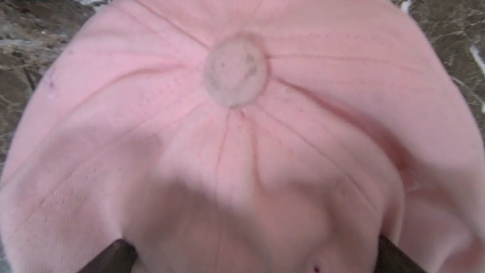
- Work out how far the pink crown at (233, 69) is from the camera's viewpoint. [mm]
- Roughly 82 millimeters.
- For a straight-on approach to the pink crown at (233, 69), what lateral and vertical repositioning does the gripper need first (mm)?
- 6 millimeters to the left / 63 millimeters up.
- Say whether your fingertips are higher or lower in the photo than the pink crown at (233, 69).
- Lower.
